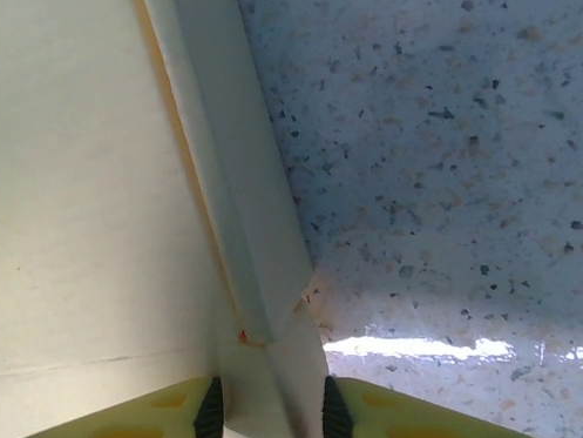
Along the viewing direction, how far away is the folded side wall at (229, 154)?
0.091 metres

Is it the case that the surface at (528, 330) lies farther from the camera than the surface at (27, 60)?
yes

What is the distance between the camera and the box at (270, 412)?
0.097 metres

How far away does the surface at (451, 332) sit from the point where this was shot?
0.116 metres

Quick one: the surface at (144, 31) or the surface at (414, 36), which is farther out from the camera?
the surface at (414, 36)

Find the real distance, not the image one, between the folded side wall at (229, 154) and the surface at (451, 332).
0.071 metres

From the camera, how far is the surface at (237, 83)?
0.102 metres

